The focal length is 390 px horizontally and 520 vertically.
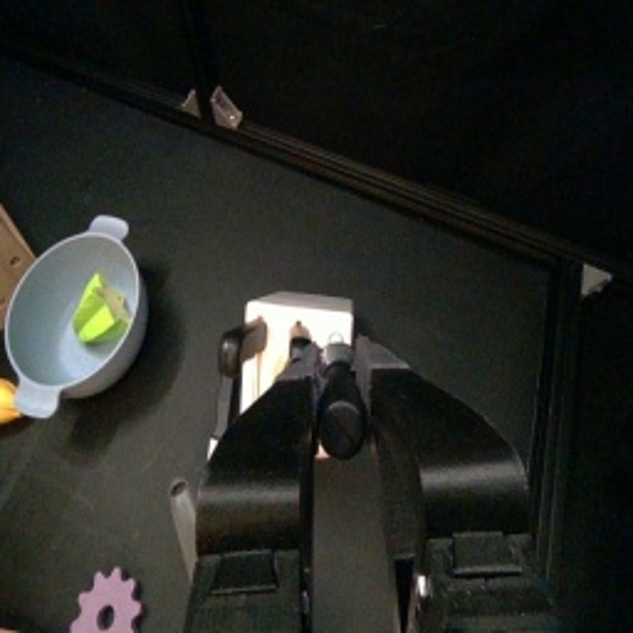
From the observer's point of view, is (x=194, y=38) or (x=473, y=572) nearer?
(x=473, y=572)

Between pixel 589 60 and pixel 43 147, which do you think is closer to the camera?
pixel 589 60

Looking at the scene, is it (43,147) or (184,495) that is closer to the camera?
(184,495)

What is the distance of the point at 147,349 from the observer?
1.297 feet

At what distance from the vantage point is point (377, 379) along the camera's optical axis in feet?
0.358

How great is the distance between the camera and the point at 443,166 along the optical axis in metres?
0.400

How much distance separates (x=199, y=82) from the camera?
0.455m

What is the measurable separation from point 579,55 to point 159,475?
1.385ft

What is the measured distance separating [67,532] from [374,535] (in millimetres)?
265

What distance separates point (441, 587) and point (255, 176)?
1.474 feet

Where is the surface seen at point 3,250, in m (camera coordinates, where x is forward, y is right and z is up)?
(0.378, -0.309, 0.047)

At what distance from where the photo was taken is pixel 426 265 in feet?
1.365

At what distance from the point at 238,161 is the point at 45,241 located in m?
0.238

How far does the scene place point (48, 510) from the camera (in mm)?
341

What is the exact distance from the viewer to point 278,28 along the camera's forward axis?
37.3cm

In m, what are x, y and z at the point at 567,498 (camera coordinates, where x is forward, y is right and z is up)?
(0.322, 0.209, -0.115)

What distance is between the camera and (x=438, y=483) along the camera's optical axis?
0.238 ft

